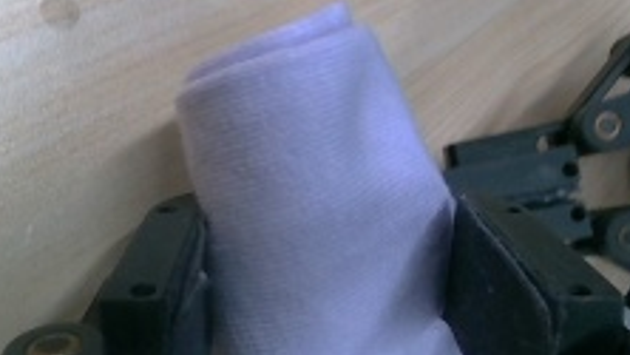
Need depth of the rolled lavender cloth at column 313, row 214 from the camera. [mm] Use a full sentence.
In camera coordinates, the rolled lavender cloth at column 313, row 214 has a depth of 85 millimetres.
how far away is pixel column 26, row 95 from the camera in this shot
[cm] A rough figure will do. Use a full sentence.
The z-distance from the camera to pixel column 26, row 95 is 10 centimetres.
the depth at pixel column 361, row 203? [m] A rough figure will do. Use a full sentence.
From where the picture was taken, pixel column 361, row 203 is about 0.08 metres away.
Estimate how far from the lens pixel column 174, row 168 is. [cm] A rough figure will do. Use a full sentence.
The camera sees pixel column 174, row 168 at a depth of 11 centimetres.
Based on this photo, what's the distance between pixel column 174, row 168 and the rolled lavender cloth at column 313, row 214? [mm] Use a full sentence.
The straight-line distance between pixel column 174, row 168 and the rolled lavender cloth at column 313, row 214 is 38 millimetres.
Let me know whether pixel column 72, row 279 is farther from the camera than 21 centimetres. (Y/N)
N
